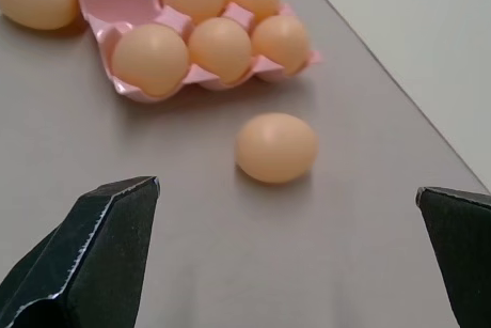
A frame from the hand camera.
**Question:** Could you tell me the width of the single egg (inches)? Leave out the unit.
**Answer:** 1.8

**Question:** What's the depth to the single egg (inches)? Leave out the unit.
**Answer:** 8.8

